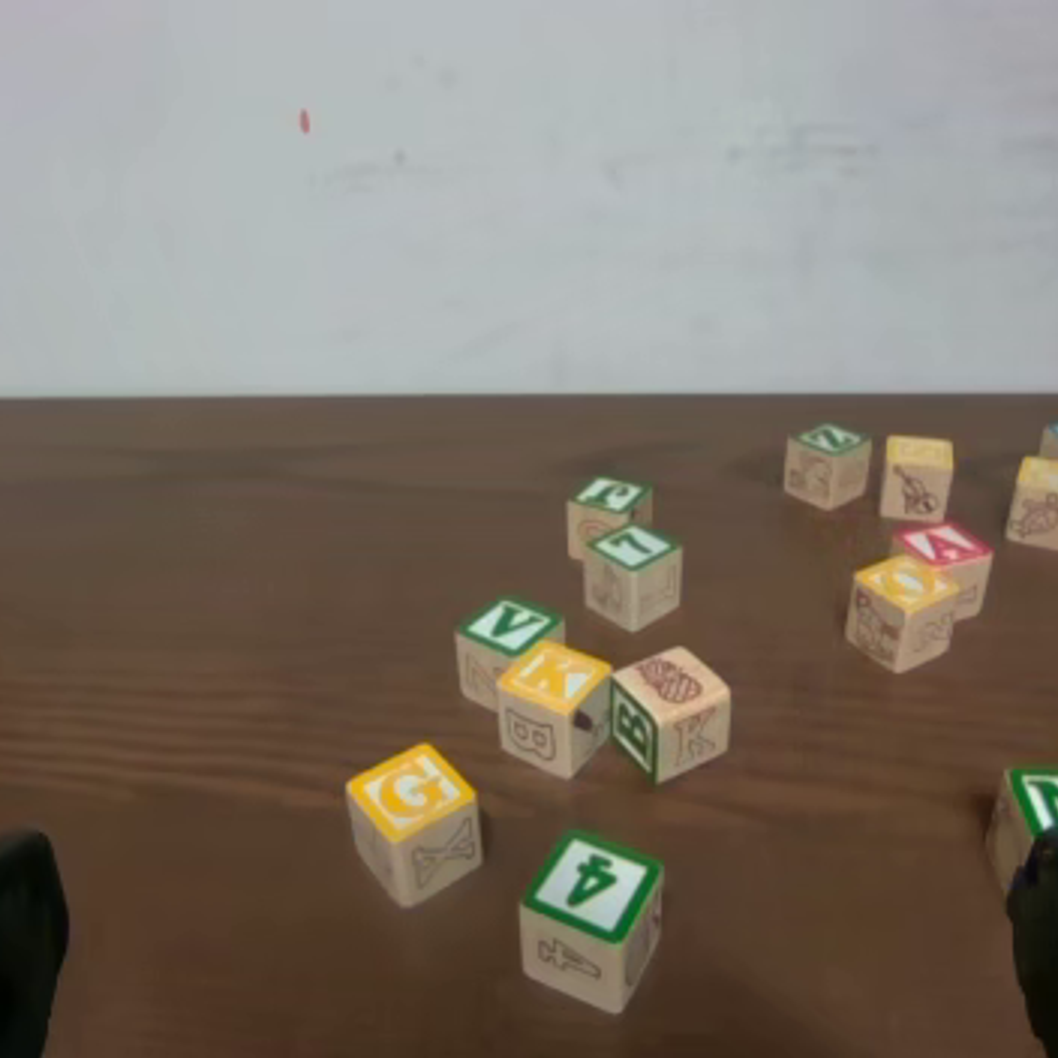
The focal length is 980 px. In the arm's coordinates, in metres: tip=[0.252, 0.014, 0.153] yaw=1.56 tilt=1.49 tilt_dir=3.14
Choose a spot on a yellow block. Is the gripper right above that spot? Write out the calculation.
Yellow block: pixel (410, 791)
Spot straight below the gripper: below the image
Offset right in the image ~ -0.040 m
Offset up in the image ~ 0.148 m
Image right, in the arm's axes = (cos(yaw), sin(yaw)) = (cos(1.56), sin(1.56)) = (0.011, 1.000)
Image up, in the arm's axes = (-sin(yaw), cos(yaw)) = (-1.000, 0.011)
Move = offset right * image right + offset up * image up = -0.040 * (0.011, 1.000) + 0.148 * (-1.000, 0.011) = (-0.148, -0.038) m
New position = tip + move = (0.252, 0.014) + (-0.148, -0.038) = (0.104, -0.024) m
Length of the move = sqrt((-0.148)**2 + (-0.038)**2) = 0.153 m
Lined up (within 0.02 m)? 0.153 >= 0.02, so no
